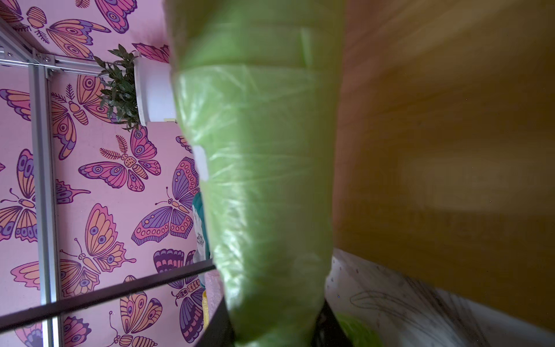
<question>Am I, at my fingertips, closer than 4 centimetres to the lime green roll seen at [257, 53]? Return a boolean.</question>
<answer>false</answer>
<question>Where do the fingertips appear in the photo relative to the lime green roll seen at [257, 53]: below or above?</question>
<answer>below</answer>
